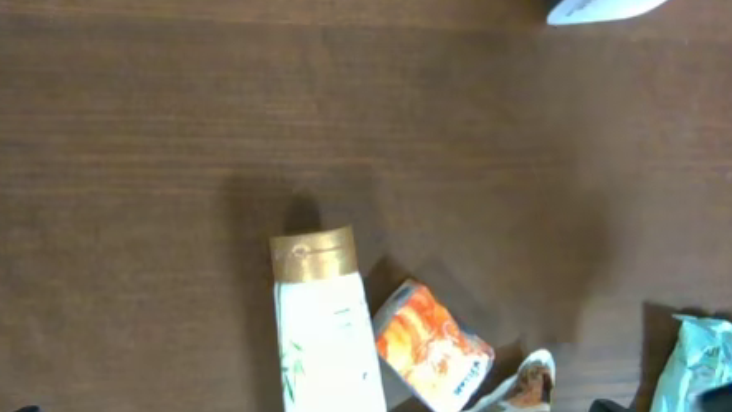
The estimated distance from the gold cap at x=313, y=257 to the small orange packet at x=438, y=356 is 10.3 cm.
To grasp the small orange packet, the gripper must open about 4.8 cm.
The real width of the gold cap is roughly 2.4 cm.
